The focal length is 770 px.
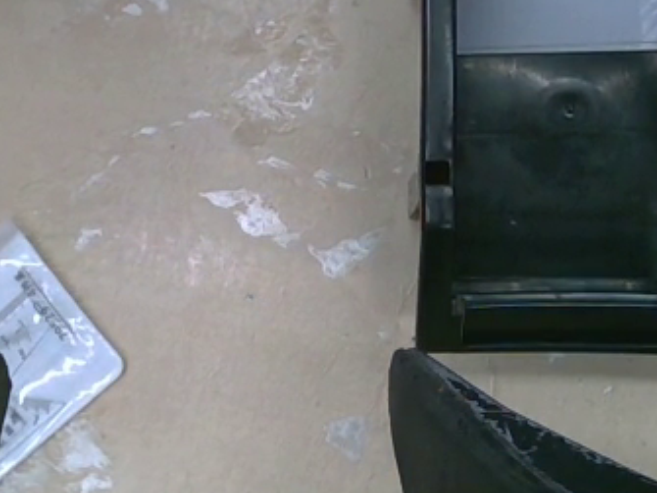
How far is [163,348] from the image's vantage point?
30.8cm

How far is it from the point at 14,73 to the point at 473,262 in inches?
8.23

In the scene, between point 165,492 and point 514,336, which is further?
point 165,492

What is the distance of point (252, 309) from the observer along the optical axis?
307 mm

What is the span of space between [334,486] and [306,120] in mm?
145

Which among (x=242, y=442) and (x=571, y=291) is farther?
(x=242, y=442)

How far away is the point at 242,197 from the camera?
0.310m

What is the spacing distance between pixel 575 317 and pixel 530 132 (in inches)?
3.12

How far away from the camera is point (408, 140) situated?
1.008 ft

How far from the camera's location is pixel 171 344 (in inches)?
12.13

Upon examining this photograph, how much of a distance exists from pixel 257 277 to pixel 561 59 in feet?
0.473

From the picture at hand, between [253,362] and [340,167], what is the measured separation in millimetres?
85

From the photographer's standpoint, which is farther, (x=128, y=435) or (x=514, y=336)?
(x=128, y=435)

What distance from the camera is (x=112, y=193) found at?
1.027ft

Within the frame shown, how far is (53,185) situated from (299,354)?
126 millimetres

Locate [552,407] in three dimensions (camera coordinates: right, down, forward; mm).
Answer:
(83, 61, 299)

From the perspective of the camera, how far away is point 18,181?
0.316 metres

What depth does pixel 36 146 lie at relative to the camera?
316 mm

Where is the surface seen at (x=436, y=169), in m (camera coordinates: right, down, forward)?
(0.031, -0.022, 0.227)

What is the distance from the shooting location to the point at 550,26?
30.3cm

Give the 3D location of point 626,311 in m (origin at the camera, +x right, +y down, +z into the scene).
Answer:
(0.094, 0.021, 0.256)
